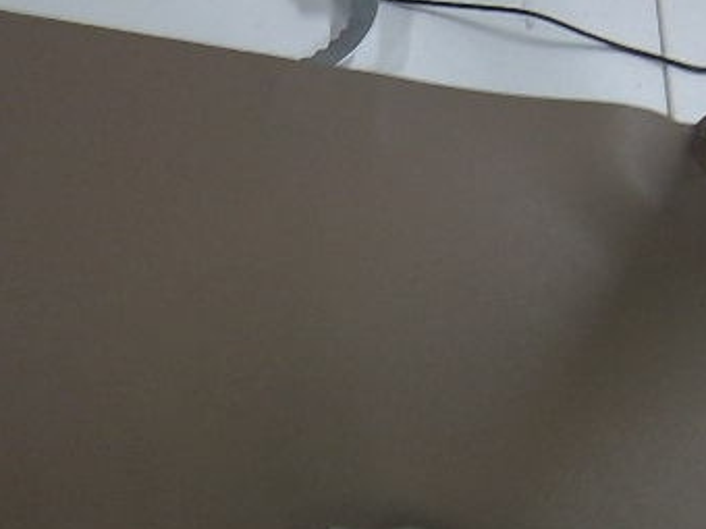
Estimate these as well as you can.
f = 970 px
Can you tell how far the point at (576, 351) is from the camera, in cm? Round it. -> 31
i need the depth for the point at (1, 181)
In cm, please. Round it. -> 32
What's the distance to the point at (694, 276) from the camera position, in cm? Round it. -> 34
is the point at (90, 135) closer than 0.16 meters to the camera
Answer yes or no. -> No
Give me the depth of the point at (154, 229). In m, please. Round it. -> 0.32
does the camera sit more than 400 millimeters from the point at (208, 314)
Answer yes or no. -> No
